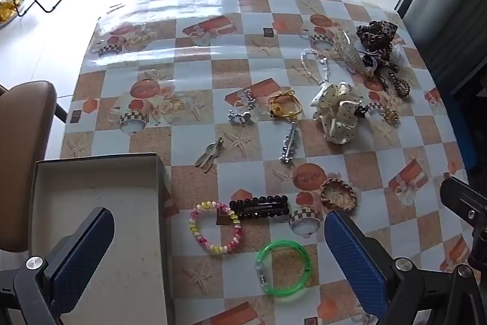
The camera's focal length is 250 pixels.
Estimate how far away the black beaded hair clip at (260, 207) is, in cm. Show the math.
True size ≈ 7.6 cm
Endpoints: (233, 210), (288, 204)
Apparent size = sqrt((288 - 233)^2 + (210 - 204)^2) = 55 px
Distance = focal length * true size / apparent size = 250 * 7.6 / 55 = 34.5 cm
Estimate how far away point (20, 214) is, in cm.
44.1
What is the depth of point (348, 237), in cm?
8.8
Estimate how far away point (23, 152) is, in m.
0.501
